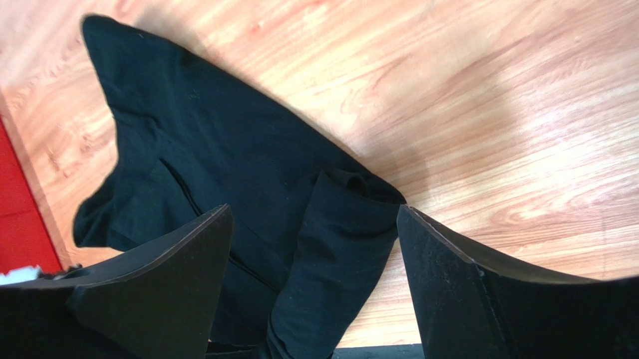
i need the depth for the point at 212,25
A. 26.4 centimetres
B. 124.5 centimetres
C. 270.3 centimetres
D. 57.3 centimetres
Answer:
A.
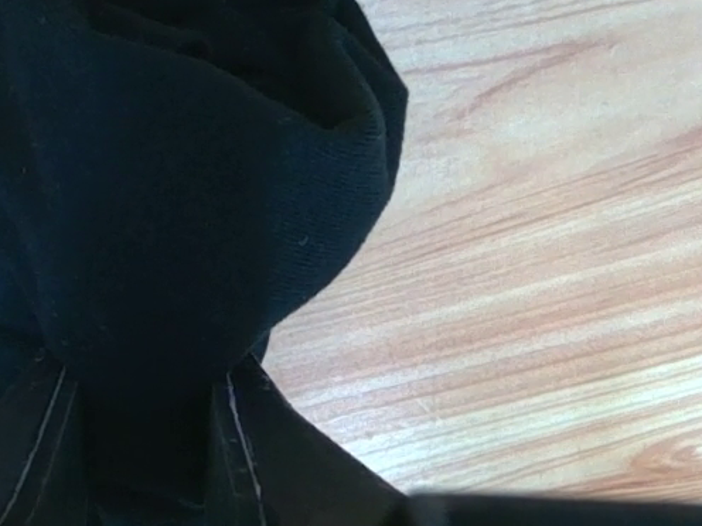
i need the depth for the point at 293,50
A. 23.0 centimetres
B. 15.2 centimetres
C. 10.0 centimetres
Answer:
B.
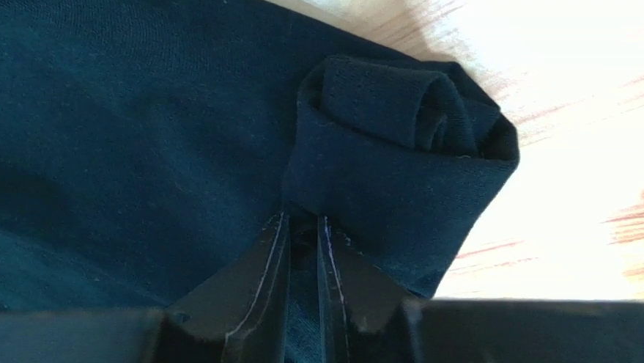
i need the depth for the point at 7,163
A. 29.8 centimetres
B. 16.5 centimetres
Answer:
B.
